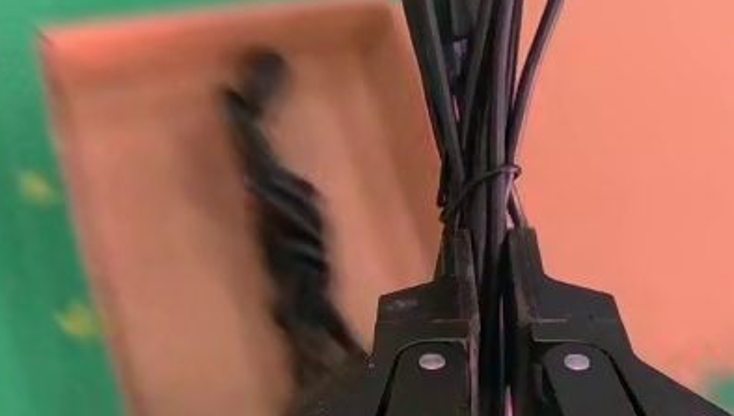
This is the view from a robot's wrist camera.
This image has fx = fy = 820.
Please tell me the depth of the box at 114,338 as seen from the camera. I need it in inches. Roughly is fine.

approximately 15 inches

How far away from the viewer does the spot at pixel 189,66 sit in inches? Roughly is fine.

approximately 17 inches

So is the spot at pixel 135,243 further from the camera than 40 inches, would you say? True or false?

false

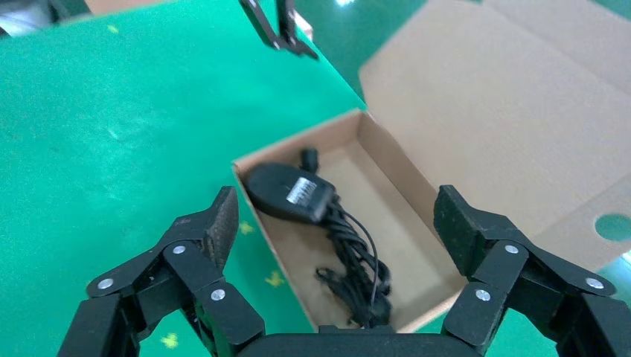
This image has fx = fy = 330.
Please tell me the depth of the box at 293,149 as seen from the camera. I need it in inches. Roughly is fine.

approximately 16 inches

How far away from the viewer does the spot at pixel 363,166 sit in inches? Roughly is fine.

approximately 17 inches

So is the mouse at 286,192 further from the camera than 9 inches, would you say? True or false?

true

